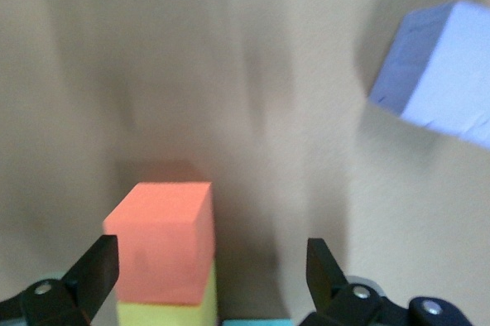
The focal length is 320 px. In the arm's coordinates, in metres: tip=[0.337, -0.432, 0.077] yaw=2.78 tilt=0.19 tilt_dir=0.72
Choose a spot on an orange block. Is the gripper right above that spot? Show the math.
Orange block: pixel (161, 224)
Going straight down, the gripper lands at: (230, 185)
Offset right in the picture ≈ -0.035 m
Offset up in the picture ≈ 0.000 m
Picture right, in the arm's axes = (cos(yaw), sin(yaw)) = (cos(2.78), sin(2.78)) = (-0.935, 0.354)
Picture up, in the arm's axes = (-sin(yaw), cos(yaw)) = (-0.354, -0.935)
Move = offset right × picture right + offset up × picture up = -0.035 × (-0.935, 0.354) + 0.000 × (-0.354, -0.935) = (0.033, -0.012) m
Target = tip + move = (0.337, -0.432) + (0.033, -0.012) = (0.370, -0.444) m
Length of the move = √(0.033² + (-0.012)²) = 0.035 m
Lined up (within 0.02 m)? 0.035 ≥ 0.02, so no
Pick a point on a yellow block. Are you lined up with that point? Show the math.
Yellow block: pixel (134, 315)
Going straight down, the gripper lands at: (230, 185)
Offset right in the picture ≈ -0.058 m
Offset up in the picture ≈ -0.066 m
Picture right, in the arm's axes = (cos(yaw), sin(yaw)) = (cos(2.78), sin(2.78)) = (-0.935, 0.354)
Picture up, in the arm's axes = (-sin(yaw), cos(yaw)) = (-0.354, -0.935)
Move = offset right × picture right + offset up × picture up = -0.058 × (-0.935, 0.354) + (-0.066) × (-0.354, -0.935) = (0.078, 0.041) m
Target = tip + move = (0.337, -0.432) + (0.078, 0.041) = (0.415, -0.391) m
Length of the move = √(0.078² + 0.041²) = 0.088 m
Lined up (within 0.02 m)? 0.088 ≥ 0.02, so no
